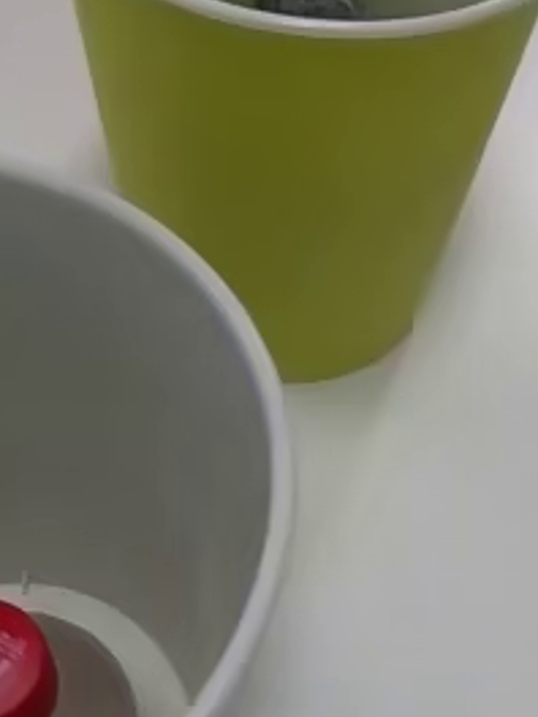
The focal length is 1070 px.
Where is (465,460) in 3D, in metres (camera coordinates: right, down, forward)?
(0.098, 0.051, 0.523)

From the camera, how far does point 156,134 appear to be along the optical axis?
415 millimetres

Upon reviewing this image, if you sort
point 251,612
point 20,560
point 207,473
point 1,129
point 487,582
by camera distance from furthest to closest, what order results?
point 1,129
point 487,582
point 20,560
point 207,473
point 251,612

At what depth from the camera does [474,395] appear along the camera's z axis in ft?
1.794

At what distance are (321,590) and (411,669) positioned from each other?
0.054 m

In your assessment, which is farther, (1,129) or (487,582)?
(1,129)

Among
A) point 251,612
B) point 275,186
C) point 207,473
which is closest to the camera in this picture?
point 251,612

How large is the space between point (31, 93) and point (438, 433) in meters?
0.315

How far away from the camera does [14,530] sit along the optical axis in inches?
16.89

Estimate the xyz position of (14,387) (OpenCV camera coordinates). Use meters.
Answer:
(-0.084, 0.010, 0.367)

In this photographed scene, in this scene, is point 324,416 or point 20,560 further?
point 324,416

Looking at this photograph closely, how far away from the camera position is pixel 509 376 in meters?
0.555

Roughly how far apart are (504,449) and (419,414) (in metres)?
0.046

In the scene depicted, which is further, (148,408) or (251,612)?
(148,408)

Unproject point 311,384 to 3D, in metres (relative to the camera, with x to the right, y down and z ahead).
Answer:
(0.022, 0.014, 0.545)

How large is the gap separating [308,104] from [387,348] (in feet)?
0.666

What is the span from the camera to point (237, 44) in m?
0.352

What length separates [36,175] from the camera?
30.4 centimetres

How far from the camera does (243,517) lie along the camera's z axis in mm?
288

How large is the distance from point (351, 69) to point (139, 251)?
10.6 centimetres

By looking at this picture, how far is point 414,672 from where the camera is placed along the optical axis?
456 millimetres

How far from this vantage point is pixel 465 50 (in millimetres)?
366

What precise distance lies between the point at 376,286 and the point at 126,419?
168 mm
